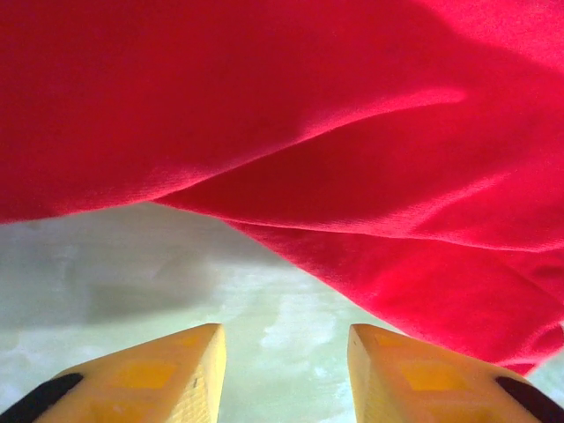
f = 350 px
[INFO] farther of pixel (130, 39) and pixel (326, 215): Pixel (326, 215)
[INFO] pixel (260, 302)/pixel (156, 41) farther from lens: Pixel (260, 302)
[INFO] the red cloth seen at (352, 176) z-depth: 9.3 cm
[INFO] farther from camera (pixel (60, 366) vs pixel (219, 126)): Pixel (60, 366)
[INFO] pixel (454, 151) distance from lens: 9.9 cm
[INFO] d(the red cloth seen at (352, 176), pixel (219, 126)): 3.7 cm
